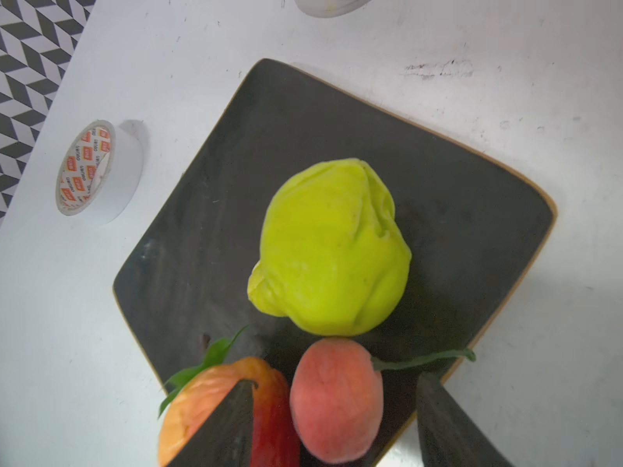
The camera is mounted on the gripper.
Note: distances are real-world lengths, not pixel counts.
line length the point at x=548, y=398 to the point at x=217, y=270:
0.179 m
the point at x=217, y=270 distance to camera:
0.176 m
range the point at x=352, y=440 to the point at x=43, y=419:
0.302 m
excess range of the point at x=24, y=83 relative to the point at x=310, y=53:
0.187 m
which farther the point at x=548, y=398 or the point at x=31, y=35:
the point at x=31, y=35
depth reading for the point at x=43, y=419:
0.232 m
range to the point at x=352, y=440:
0.089 m
